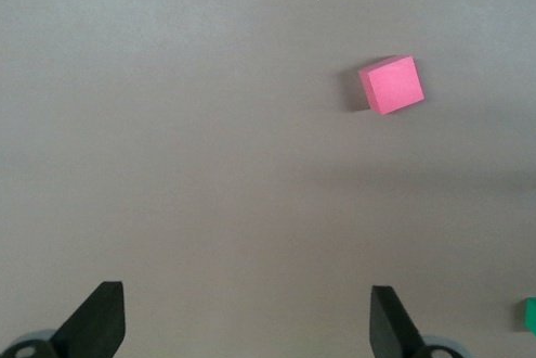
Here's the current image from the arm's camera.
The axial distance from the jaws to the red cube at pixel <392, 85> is 38.7 cm.
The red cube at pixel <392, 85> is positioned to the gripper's right.
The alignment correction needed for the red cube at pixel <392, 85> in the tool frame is 16.2 cm right and 11.2 cm up.
